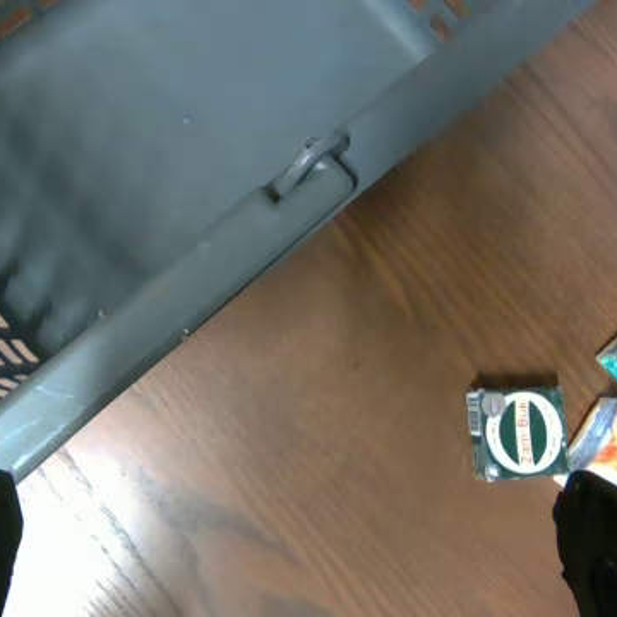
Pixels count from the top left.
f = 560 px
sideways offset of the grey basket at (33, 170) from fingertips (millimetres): 165 to the left
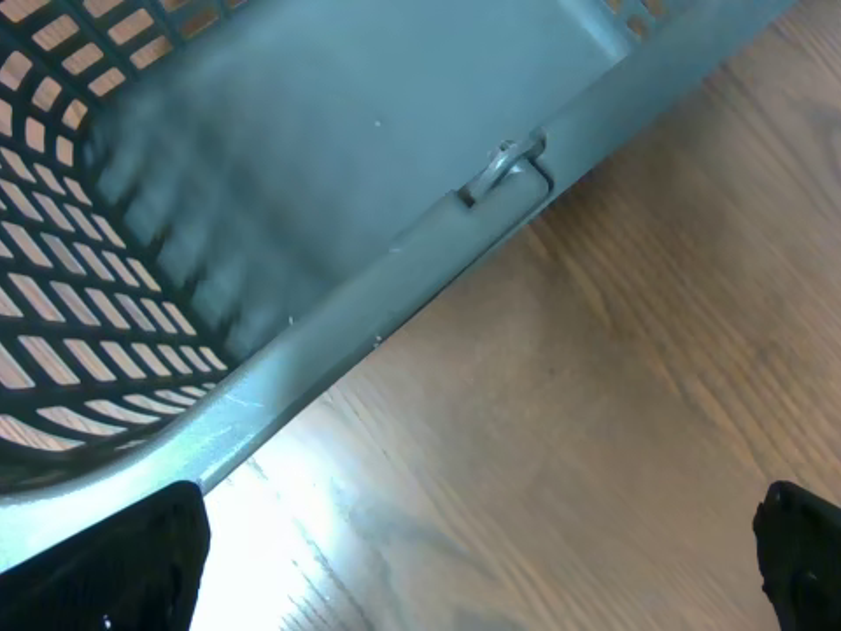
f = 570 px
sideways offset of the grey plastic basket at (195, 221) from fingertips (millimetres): 191 to the left
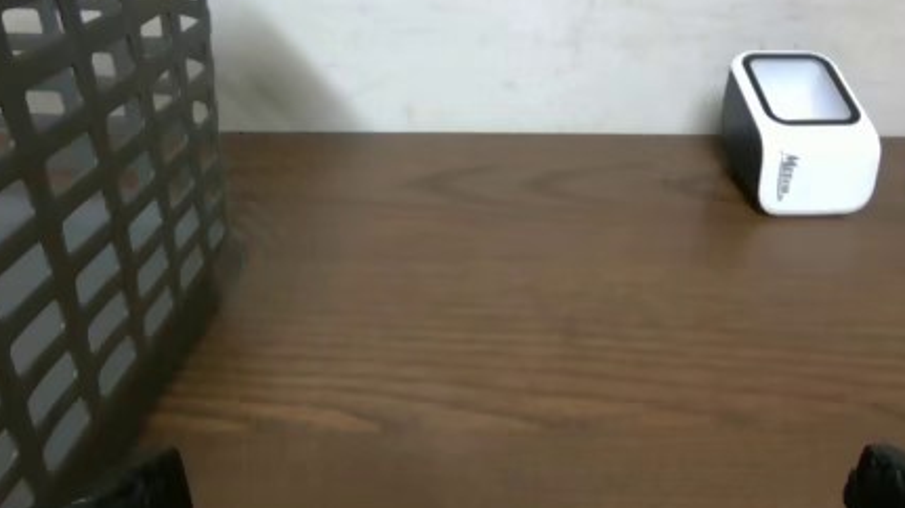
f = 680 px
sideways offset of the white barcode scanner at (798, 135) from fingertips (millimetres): 198 to the right
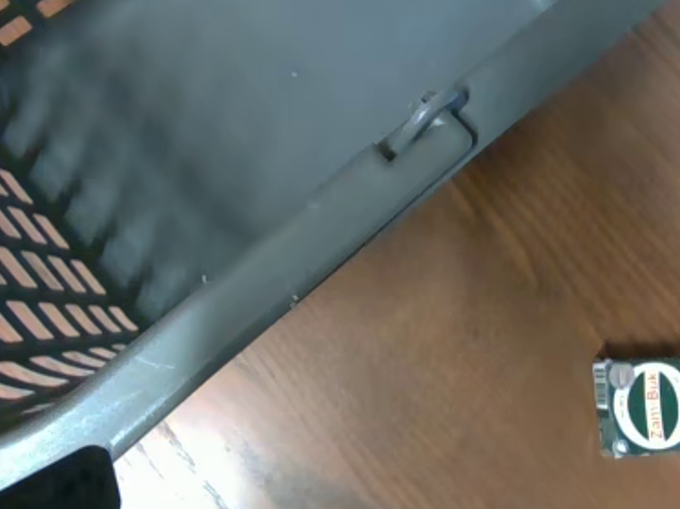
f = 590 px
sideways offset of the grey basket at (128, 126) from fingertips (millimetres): 167 to the left
